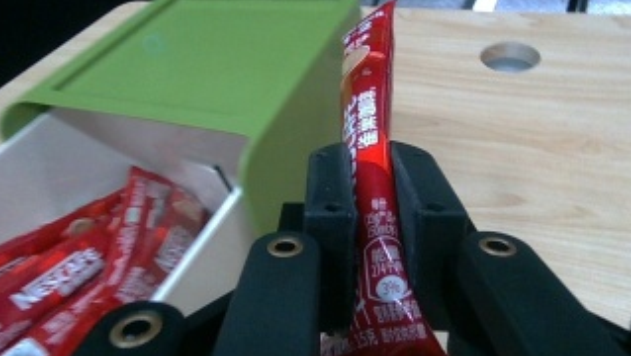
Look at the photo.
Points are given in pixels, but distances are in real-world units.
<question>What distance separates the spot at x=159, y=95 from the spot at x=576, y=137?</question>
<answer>Around 27.3 centimeters.</answer>
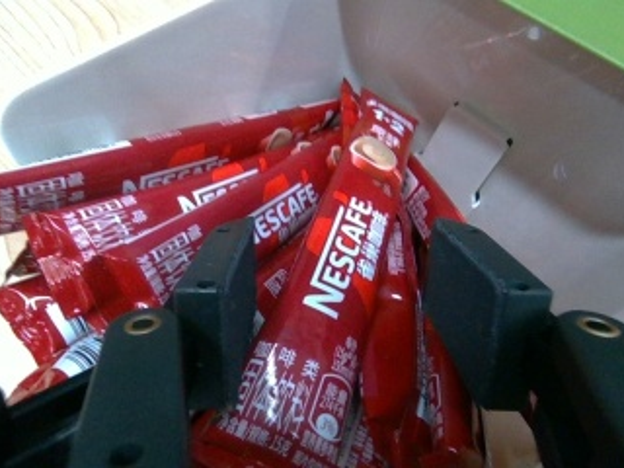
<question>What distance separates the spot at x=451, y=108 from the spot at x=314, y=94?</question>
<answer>Around 5.7 centimeters.</answer>
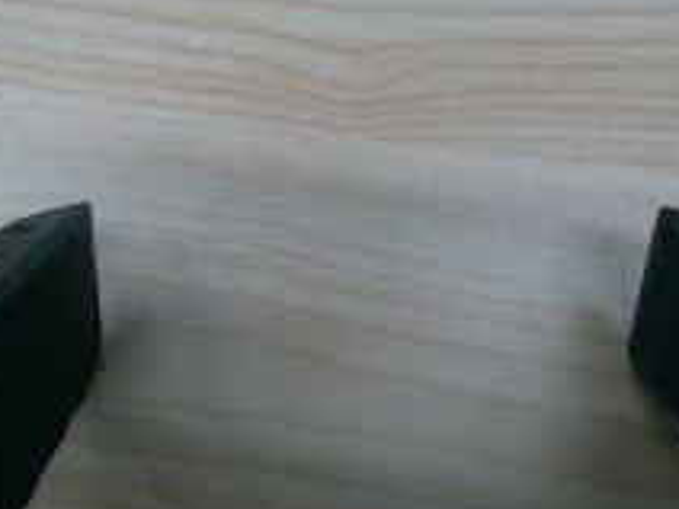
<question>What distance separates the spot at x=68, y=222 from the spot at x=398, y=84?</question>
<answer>Around 6.7 centimeters.</answer>
